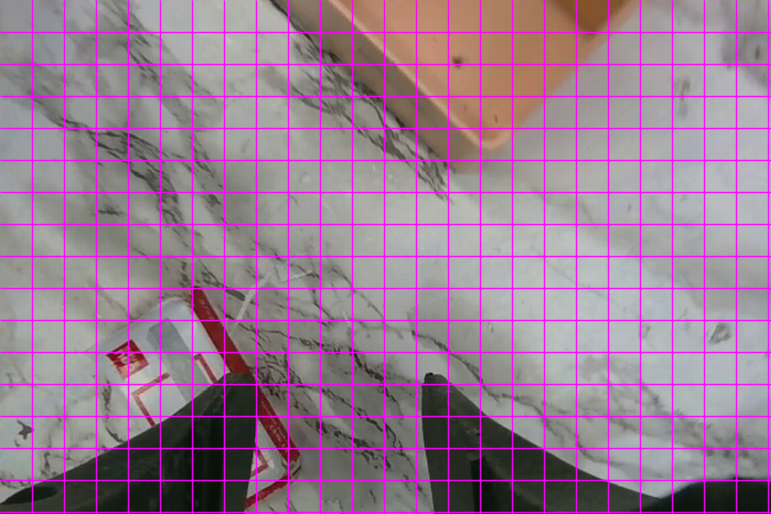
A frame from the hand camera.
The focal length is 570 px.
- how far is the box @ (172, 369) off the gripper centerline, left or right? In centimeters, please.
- 5.4 cm to the left
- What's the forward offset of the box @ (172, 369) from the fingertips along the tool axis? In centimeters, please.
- 2.1 cm
